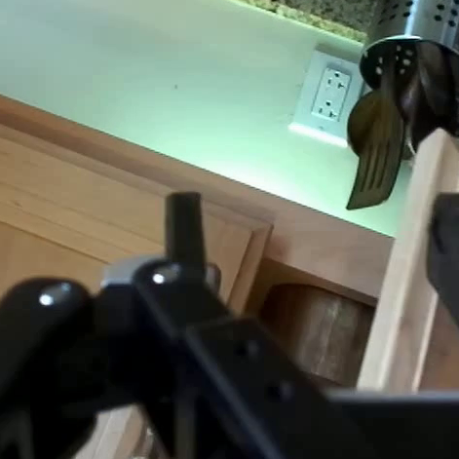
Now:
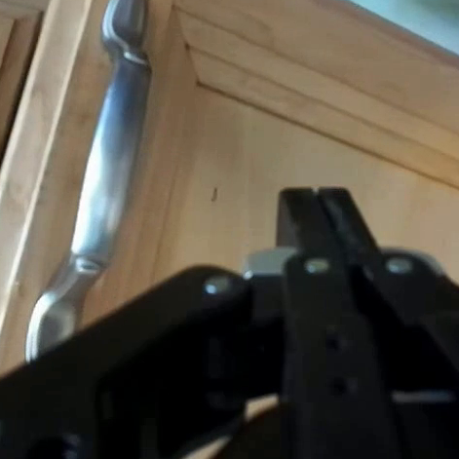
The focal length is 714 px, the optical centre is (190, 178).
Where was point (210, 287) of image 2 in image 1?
on the gripper
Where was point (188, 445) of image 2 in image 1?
on the gripper
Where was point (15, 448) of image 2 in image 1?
on the gripper
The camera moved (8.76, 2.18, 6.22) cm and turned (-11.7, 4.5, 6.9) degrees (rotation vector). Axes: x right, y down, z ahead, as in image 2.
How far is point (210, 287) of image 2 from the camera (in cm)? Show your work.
In image 1: it moves with the camera, so can't triangulate
Estimated depth ≈ 11.8 cm
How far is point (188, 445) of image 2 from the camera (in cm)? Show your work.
In image 1: it moves with the camera, so can't triangulate
Estimated depth ≈ 11.6 cm
